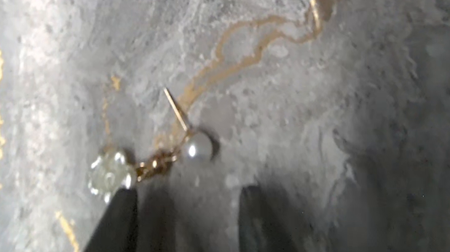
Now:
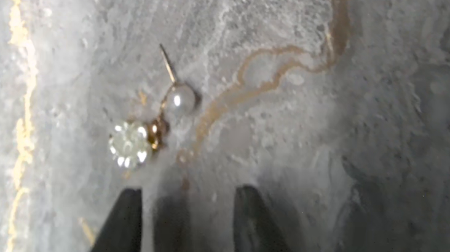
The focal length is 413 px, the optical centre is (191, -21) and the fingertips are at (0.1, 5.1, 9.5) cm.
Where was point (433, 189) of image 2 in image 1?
[433, 158]
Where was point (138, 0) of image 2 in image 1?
out of view
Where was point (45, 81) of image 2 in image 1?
[11, 71]
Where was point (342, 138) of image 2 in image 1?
[332, 111]
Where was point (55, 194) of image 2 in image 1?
[29, 188]
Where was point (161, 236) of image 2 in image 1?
[145, 228]
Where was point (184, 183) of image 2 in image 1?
[164, 168]
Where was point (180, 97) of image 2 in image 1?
[155, 79]
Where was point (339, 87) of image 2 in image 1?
[326, 56]
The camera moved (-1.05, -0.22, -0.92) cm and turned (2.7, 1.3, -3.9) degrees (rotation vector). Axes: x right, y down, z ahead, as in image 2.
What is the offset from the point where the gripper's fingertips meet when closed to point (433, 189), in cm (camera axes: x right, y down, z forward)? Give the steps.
Same point in image 1: (433, 158)
Lens distortion: small
Without the rotation = (433, 158) rotated by (-2.7, -1.3, 3.9) degrees = (412, 195)
Disparity in x = 412 − 433 = -21 px
Pixels from centre = 412 − 191 = 221 px
Depth = (focal length × move right − pixels from centre × move ahead) ÷ disparity = (413 × (-1.05) − 221 × (-0.92)) ÷ (-21) = (-433.65 − (-203.32)) ÷ (-21) = -230.33 ÷ (-21) = 11.0 cm
Right of the camera ≈ 6.5 cm
Down from the camera ≈ 5.2 cm
Offset = (right, down, depth) − fingertips = (6.5, 5.2, 11.0) − (0.1, 5.1, 9.5) = (6.4, 0.1, 1.5) cm
Between the fingers? no
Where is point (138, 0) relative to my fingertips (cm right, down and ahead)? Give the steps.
Same point in image 1: out of view, so can't triangulate
Depth ≈ 12.1 cm
Right of the camera = (x − centre x) × depth ÷ focal length = (138 − 191) × 12.1 ÷ 413 = -1.6 cm
Down from the camera = (y − centre y) × depth ÷ focal length = (0 − (-21)) × 12.1 ÷ 413 = 0.6 cm
Offset = (right, down, depth) − fingertips = (-1.6, 0.6, 12.1) − (0.1, 5.1, 9.5) = (-1.7, -4.5, 2.6) cm
Between the fingers? no
